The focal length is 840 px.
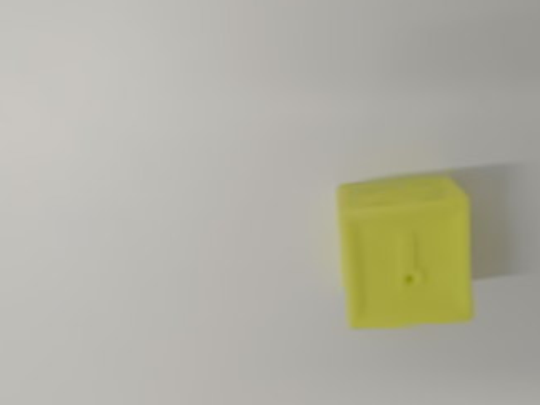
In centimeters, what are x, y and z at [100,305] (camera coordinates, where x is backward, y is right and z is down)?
(-41.6, -8.3, 5.1)

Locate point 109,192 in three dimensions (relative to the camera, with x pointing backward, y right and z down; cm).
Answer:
(-40.4, -7.6, -0.4)

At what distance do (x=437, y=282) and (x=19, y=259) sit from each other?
0.20 metres

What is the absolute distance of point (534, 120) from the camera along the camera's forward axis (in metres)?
0.39

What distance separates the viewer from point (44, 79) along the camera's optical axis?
39.5cm

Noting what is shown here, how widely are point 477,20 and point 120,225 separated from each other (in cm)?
19.0

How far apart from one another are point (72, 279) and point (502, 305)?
0.689ft

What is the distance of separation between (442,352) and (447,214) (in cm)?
9.3

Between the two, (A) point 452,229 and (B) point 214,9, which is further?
(B) point 214,9

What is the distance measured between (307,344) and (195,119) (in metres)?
0.12

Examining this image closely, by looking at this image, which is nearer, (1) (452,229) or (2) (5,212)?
(1) (452,229)

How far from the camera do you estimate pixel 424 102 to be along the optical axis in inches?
15.28

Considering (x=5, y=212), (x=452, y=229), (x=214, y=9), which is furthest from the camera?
(x=5, y=212)

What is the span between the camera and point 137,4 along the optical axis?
386 millimetres

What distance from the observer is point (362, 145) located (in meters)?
0.39

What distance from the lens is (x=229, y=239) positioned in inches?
15.97

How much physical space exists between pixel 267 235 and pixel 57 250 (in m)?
0.10

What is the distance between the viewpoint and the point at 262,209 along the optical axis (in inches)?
15.82

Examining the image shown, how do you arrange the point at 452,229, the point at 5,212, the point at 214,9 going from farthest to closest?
the point at 5,212
the point at 214,9
the point at 452,229

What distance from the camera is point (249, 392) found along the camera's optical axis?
422 mm

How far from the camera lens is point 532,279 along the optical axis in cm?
40.2

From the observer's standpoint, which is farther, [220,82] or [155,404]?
[155,404]

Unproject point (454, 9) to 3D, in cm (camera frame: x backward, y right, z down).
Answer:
(-37.9, 8.2, -8.6)
